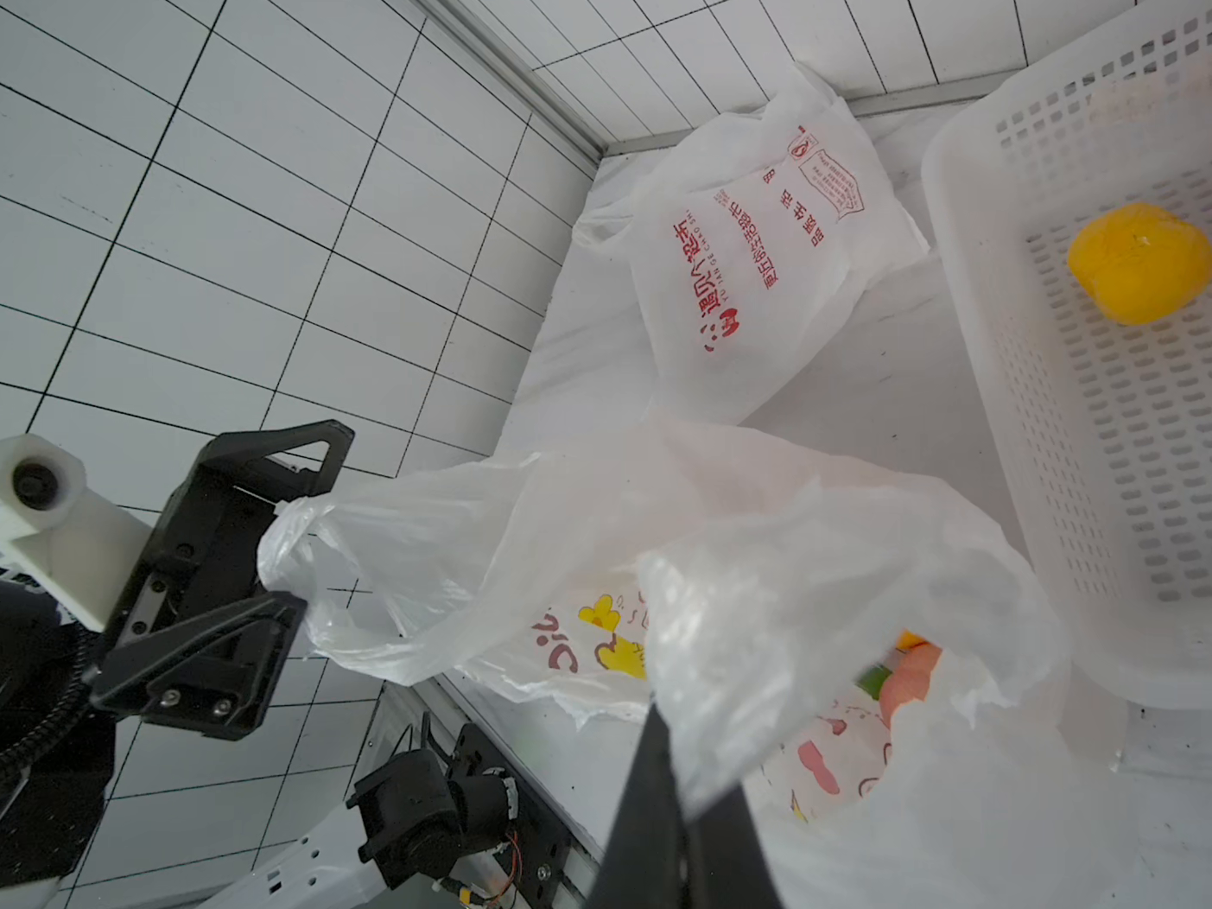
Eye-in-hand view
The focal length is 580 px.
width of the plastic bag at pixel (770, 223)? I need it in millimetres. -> It's about 288 millimetres across.
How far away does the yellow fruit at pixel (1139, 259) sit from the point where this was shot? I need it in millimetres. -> Around 347 millimetres.
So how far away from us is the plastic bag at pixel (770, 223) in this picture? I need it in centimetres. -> The depth is 59.7 centimetres.
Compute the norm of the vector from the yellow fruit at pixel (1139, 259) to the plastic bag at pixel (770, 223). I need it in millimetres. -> Estimated: 323 millimetres.
